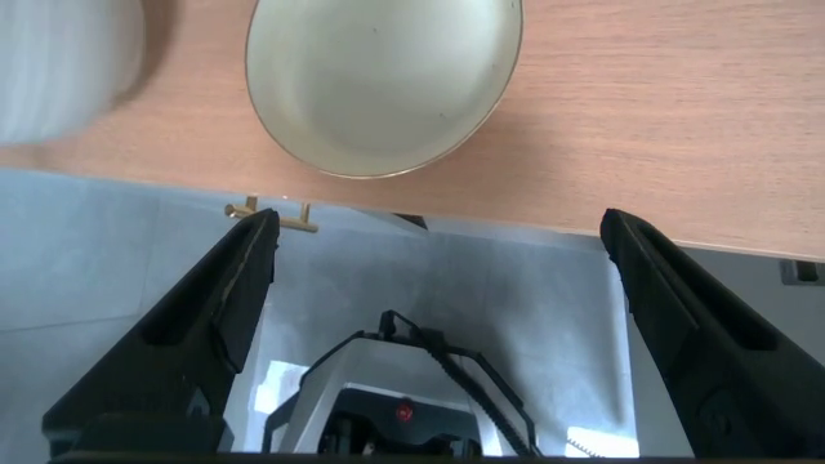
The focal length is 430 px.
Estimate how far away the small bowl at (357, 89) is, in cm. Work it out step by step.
Physical size ~ 13.8 cm
Edges: (248, 89), (504, 89)
Size in pixels = 504 - 248 = 256 px
Depth = focal length * physical size / size in pixels = 430 * 13.8 / 256 = 23.2 cm
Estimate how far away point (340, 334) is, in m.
1.023
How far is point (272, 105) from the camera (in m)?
0.238
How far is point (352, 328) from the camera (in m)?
1.018
